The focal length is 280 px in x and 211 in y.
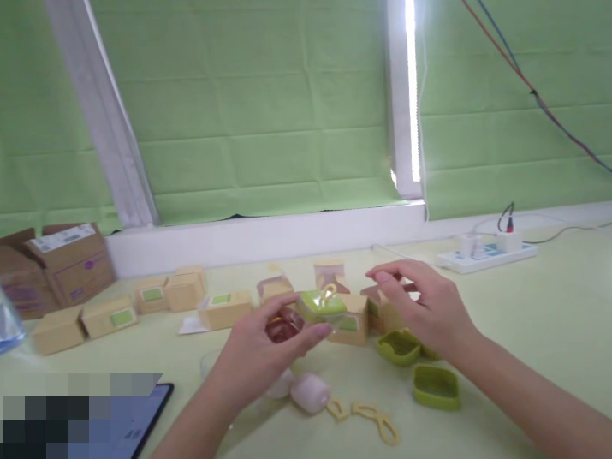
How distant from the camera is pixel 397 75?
701 millimetres

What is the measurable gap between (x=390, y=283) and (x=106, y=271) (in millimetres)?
708

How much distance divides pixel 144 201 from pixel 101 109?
0.311 meters

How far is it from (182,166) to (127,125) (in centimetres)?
18.0

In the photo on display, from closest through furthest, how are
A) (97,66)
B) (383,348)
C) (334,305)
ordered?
(334,305) → (383,348) → (97,66)

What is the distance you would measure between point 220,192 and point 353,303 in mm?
597

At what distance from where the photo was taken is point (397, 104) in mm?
736

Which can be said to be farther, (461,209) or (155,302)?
(461,209)

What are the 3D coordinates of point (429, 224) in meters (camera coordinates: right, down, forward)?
(0.343, -0.019, 0.774)

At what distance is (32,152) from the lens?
737 mm

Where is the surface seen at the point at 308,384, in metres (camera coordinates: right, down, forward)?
(0.003, 0.212, 0.316)

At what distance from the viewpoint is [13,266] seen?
0.521 meters

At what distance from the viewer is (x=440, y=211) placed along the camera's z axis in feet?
2.501

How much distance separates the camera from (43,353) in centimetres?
45.8

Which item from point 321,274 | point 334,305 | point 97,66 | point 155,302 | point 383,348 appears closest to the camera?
point 334,305

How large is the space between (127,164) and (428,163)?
79.2 centimetres

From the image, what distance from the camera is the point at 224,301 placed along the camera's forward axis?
18.63 inches

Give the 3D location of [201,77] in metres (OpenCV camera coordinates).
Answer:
(-0.270, -0.521, 0.673)

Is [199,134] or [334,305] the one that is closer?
[334,305]

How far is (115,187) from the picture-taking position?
2.392ft

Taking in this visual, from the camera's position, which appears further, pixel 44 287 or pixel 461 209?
pixel 461 209

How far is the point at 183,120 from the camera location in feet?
2.378

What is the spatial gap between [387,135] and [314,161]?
242 mm
